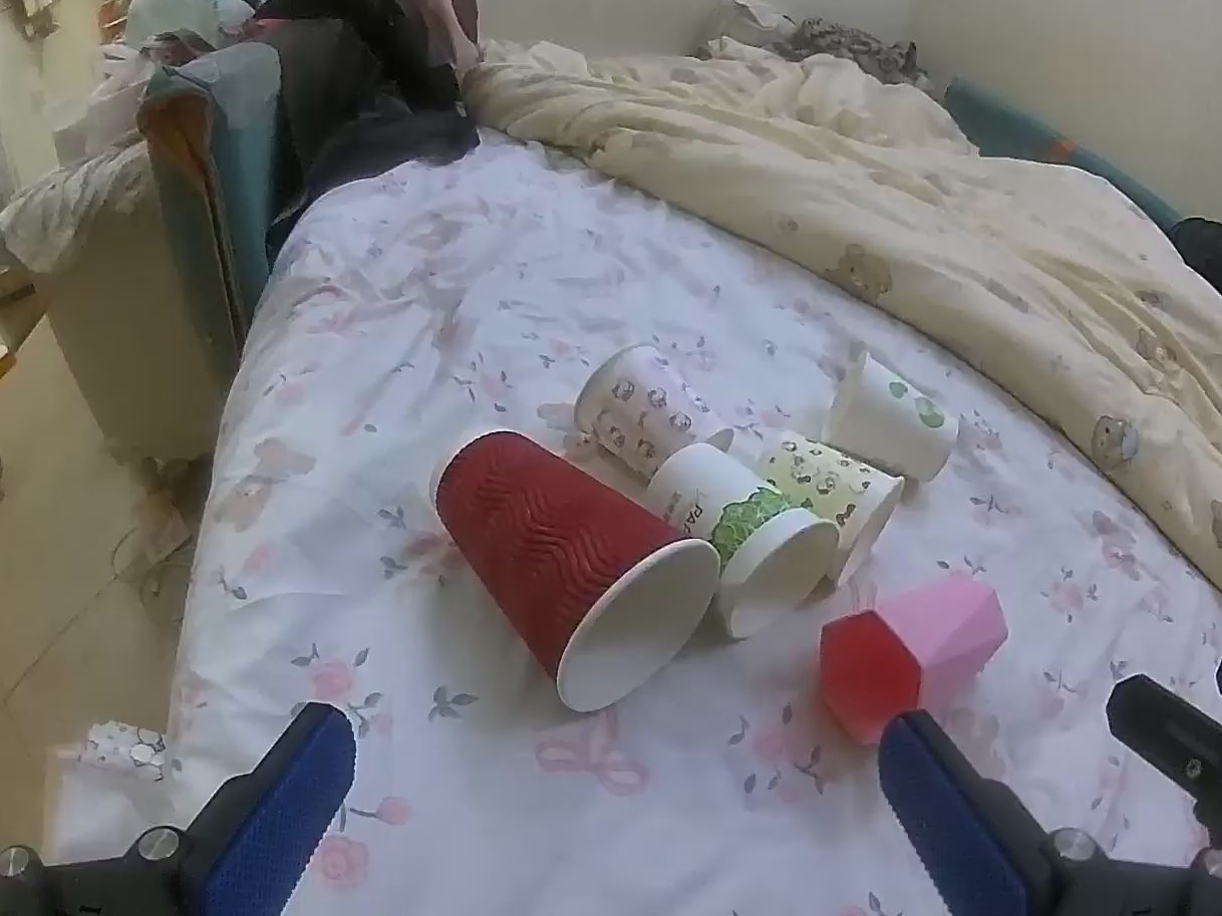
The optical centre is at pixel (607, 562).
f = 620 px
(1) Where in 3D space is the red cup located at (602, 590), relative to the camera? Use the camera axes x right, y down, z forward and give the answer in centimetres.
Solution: (-0.4, 1.9, 21.5)
